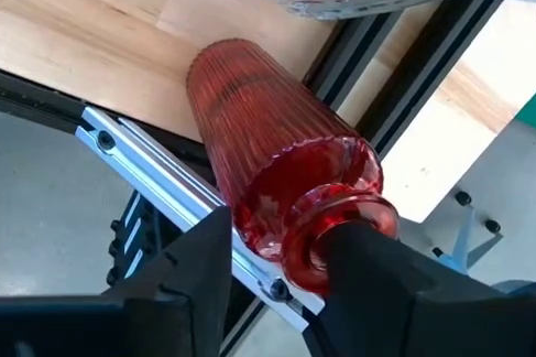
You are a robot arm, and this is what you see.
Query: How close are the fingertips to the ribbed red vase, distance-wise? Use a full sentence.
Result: The ribbed red vase lies roughly 0.7 in from the fingertips.
